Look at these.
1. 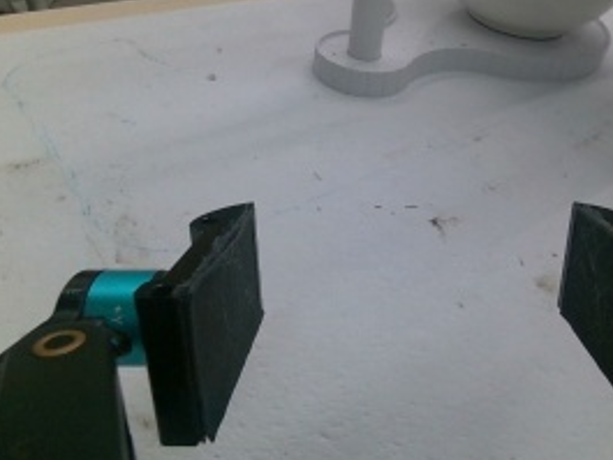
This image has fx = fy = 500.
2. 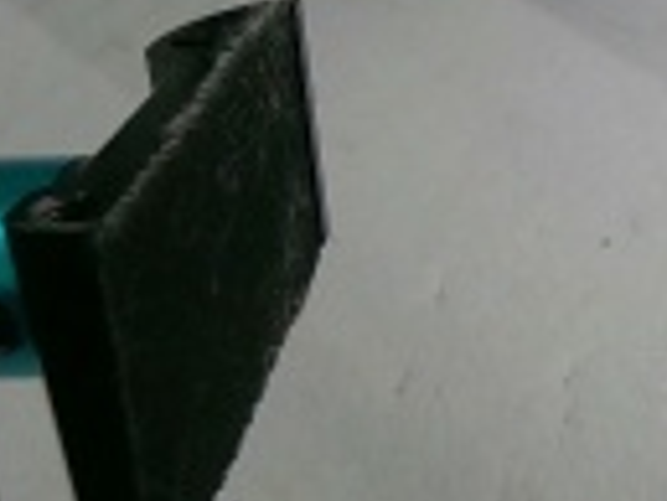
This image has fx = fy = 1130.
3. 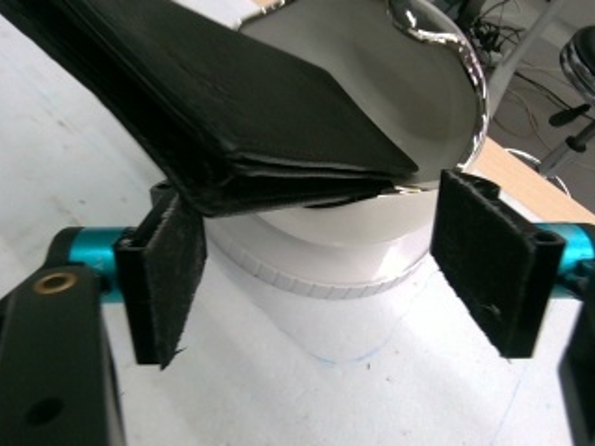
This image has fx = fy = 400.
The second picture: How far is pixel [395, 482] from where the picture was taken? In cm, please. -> 18.7 centimeters
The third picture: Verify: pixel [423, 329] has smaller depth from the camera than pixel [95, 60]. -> no
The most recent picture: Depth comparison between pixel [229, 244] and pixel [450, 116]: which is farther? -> pixel [229, 244]
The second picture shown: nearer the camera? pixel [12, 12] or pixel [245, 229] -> pixel [245, 229]
